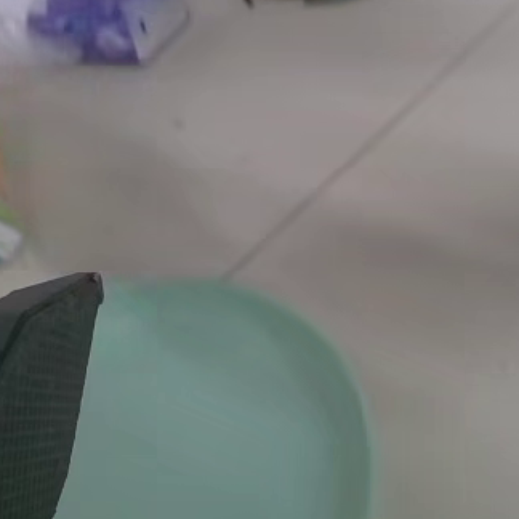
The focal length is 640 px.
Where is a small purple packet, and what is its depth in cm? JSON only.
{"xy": [101, 12], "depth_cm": 54.1}
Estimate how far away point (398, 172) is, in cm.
39.0
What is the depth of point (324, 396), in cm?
26.8
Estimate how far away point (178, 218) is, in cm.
38.8
